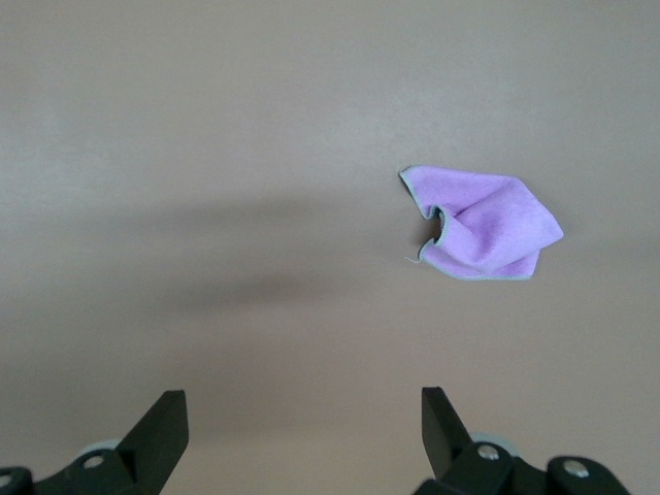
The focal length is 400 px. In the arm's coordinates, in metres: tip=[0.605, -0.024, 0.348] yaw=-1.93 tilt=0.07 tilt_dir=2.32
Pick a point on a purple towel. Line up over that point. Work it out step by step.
Purple towel: pixel (498, 227)
Spot straight below the gripper: (329, 247)
Error right in the image ~ 0.197 m
Error up in the image ~ 0.029 m
Image right, in the arm's axes = (cos(yaw), sin(yaw)) = (cos(-1.93), sin(-1.93)) = (-0.352, -0.936)
Image up, in the arm's axes = (-sin(yaw), cos(yaw)) = (0.936, -0.352)
Move = error right * image right + error up * image up = 0.197 * (-0.352, -0.936) + 0.029 * (0.936, -0.352) = (-0.042, -0.195) m
Target = tip + move = (0.605, -0.024) + (-0.042, -0.195) = (0.563, -0.219) m
Length of the move = sqrt((-0.042)**2 + (-0.195)**2) = 0.199 m
Lined up already (within 0.02 m)? 0.199 >= 0.02, so no
